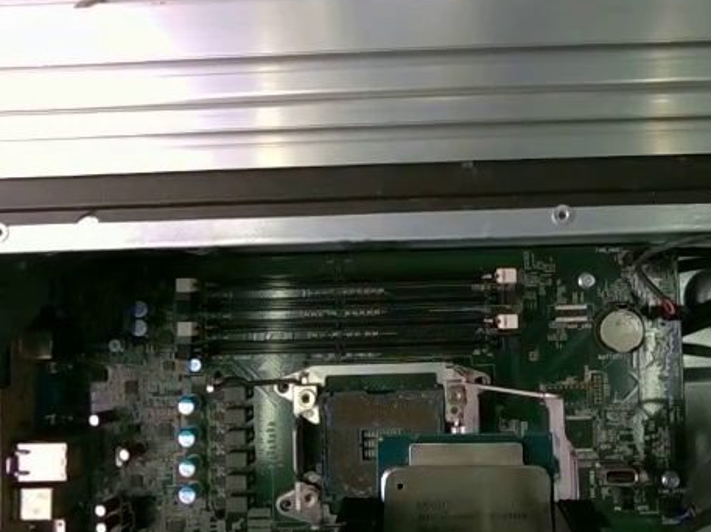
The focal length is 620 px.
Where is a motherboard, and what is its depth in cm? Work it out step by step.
Pixel: (232, 385)
Opposite edges: (70, 444), (682, 393)
Span in the image = sqrt((682 - 70)^2 + (444 - 393)^2) = 614 px
Real span: about 28.4 cm
Distance from the camera = focal length * real span / span in the image = 620 * 28.4 / 614 = 28.7 cm
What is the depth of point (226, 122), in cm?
32.8
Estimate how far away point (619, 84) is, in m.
0.321
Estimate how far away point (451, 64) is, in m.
0.325
